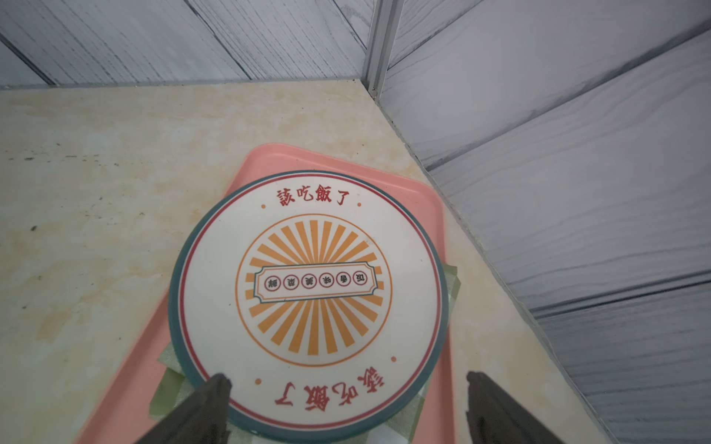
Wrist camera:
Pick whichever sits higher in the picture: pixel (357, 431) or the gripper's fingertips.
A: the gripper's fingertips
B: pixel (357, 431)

A

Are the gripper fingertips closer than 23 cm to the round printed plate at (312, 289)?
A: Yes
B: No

A

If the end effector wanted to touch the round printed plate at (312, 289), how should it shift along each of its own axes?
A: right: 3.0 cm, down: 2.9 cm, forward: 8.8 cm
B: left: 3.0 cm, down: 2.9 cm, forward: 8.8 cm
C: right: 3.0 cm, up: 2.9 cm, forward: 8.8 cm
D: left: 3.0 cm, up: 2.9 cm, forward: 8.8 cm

B

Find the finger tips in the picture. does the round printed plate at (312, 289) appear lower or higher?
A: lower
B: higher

B

